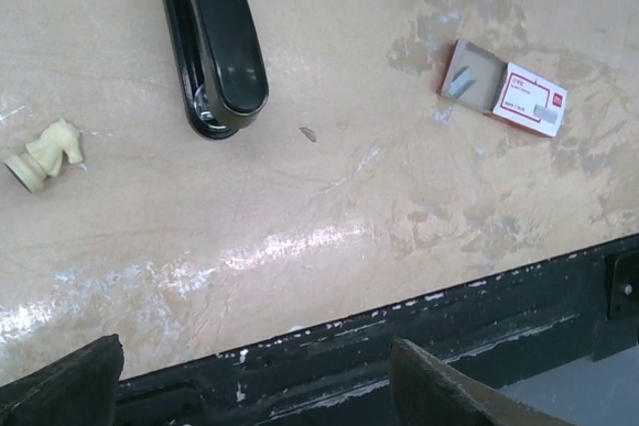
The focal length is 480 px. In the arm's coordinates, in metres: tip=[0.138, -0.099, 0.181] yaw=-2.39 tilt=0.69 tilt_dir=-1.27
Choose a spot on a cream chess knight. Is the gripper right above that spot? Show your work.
Cream chess knight: pixel (44, 154)
Spot straight below the gripper: (173, 246)
Error right in the picture ≈ -0.071 m
Error up in the picture ≈ 0.058 m
Picture right, in the arm's axes = (cos(yaw), sin(yaw)) = (cos(-2.39), sin(-2.39)) = (-0.731, -0.683)
Picture up, in the arm's axes = (-sin(yaw), cos(yaw)) = (0.683, -0.731)
Move = error right × picture right + error up × picture up = -0.071 × (-0.731, -0.683) + 0.058 × (0.683, -0.731) = (0.092, 0.006) m
New position = tip + move = (0.138, -0.099) + (0.092, 0.006) = (0.230, -0.093) m
Length of the move = √(0.092² + 0.006²) = 0.092 m
Lined up (within 0.02 m)? 0.092 ≥ 0.02, so no
